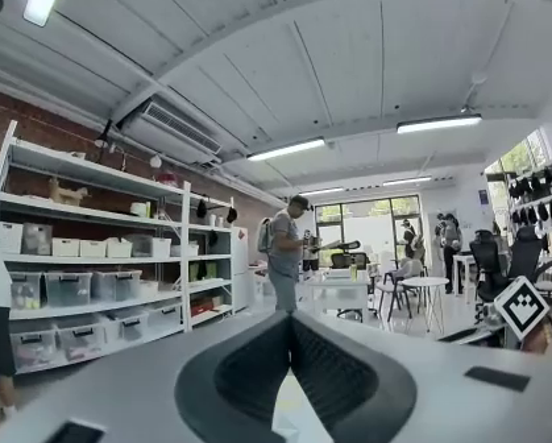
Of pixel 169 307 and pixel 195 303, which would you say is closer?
pixel 169 307

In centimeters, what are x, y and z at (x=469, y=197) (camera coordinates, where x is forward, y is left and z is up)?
(364.7, -476.5, 57.4)

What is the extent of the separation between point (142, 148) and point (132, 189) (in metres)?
0.689

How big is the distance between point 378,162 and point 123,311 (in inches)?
194.78

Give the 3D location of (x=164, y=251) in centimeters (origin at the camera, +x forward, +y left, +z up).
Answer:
(213.8, 129.4, -34.7)

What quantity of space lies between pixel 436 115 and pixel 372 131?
1.012 metres

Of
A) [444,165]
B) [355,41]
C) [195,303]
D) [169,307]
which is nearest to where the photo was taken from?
[355,41]

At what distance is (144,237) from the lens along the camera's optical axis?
75.75 inches

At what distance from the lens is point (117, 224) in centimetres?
210.0

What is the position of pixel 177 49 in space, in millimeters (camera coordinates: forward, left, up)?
(1399, 947, 1594)

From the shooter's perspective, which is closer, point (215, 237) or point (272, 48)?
point (272, 48)

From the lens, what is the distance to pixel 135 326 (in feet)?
5.452

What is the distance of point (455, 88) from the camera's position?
1.622m

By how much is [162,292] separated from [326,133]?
3.075m

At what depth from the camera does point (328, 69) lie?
1.714 meters

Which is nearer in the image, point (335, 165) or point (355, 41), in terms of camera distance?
point (355, 41)

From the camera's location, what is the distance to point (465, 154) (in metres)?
3.121

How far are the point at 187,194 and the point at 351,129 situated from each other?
8.035ft

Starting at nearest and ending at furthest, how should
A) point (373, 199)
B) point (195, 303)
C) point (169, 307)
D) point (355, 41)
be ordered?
point (355, 41)
point (169, 307)
point (195, 303)
point (373, 199)

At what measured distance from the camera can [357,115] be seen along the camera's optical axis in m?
2.446

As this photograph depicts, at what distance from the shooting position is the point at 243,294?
11.310 ft

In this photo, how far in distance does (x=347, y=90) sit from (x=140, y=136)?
2.694 metres

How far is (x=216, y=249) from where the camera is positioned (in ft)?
10.796
